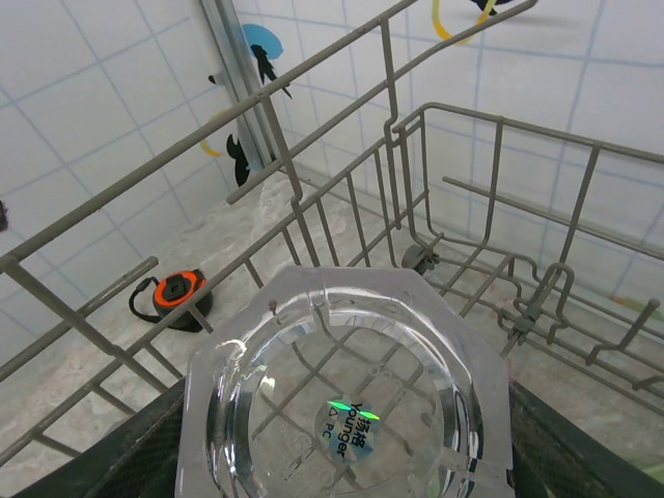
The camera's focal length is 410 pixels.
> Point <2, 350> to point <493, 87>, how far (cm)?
Approximately 60.6 cm.
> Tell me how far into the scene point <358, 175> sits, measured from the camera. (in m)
Approximately 0.527 m.
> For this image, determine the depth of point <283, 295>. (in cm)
Approximately 9.6 cm.
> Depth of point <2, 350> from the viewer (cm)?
Approximately 48.3 cm.
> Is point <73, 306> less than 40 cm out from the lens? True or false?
False.
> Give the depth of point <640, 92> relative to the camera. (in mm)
Approximately 257 mm.
